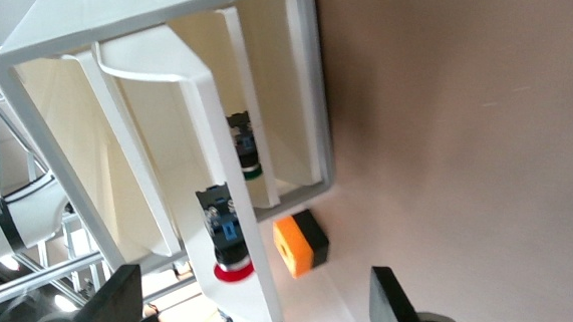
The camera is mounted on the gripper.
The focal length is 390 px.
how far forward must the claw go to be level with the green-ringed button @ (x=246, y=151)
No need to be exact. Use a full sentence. Depth-wise, along the approach, the green-ringed button @ (x=246, y=151) lies in front of the fingers by 29 centimeters.
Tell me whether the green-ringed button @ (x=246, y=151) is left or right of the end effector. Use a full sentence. In the photo, the green-ringed button @ (x=246, y=151) is found to the left of the gripper.
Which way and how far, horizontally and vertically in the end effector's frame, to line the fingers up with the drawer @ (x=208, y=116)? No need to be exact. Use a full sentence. The sideways and vertical offset from the gripper's axis to the drawer @ (x=208, y=116) is 3 centimeters left and 7 centimeters up.
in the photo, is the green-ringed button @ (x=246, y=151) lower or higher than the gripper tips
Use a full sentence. In the photo, the green-ringed button @ (x=246, y=151) appears higher than the gripper tips.
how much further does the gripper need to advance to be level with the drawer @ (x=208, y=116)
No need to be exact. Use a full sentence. The approach-axis offset between the TCP and the drawer @ (x=208, y=116) is 8 centimeters.
